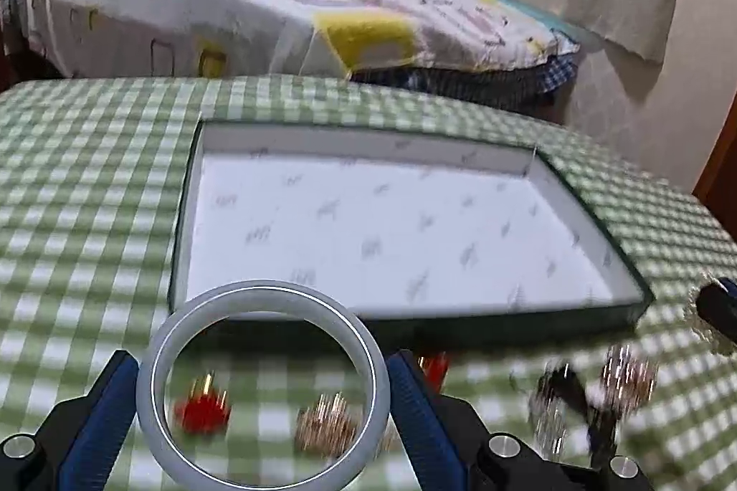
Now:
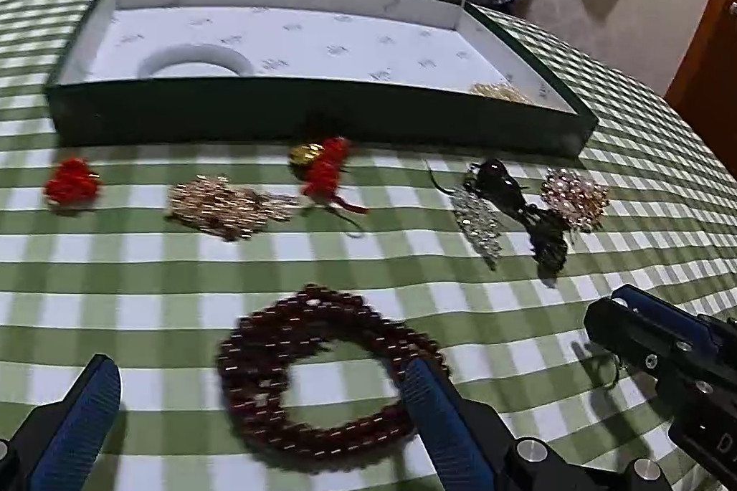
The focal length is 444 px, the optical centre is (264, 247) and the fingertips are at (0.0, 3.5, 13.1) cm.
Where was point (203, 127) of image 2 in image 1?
[321, 344]
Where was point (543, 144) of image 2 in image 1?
[606, 325]
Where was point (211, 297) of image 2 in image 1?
out of view
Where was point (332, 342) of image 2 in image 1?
out of view
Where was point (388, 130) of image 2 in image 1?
[480, 340]
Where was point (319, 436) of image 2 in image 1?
out of view
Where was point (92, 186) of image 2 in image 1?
[224, 414]
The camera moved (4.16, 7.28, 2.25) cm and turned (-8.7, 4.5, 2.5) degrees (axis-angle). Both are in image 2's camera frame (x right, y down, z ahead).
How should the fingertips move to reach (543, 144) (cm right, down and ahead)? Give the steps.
Match in image 1: (606, 325)
Lens distortion: too large to triangulate
Depth by eye ≈ 23.7 cm
Right of the camera ≈ 17.8 cm
Down from the camera ≈ -6.6 cm
From the fingertips = (right, down, depth) − fingertips = (17.8, -6.6, 23.7) − (0.0, 3.5, 13.1) = (17.8, -10.1, 10.6) cm
Would the fingertips close on that exact spot? no
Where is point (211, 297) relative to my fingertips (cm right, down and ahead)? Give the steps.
Match in image 1: out of view, so can't triangulate
Depth by eye ≈ 15.5 cm
Right of the camera = (x − centre x) × depth ÷ focal length = (211 − 264) × 15.5 ÷ 444 = -1.9 cm
Down from the camera = (y − centre y) × depth ÷ focal length = (297 − 247) × 15.5 ÷ 444 = 1.7 cm
From the fingertips = (right, down, depth) − fingertips = (-1.9, 1.7, 15.5) − (0.0, 3.5, 13.1) = (-1.9, -1.8, 2.4) cm
Would the fingertips close on that exact spot? no
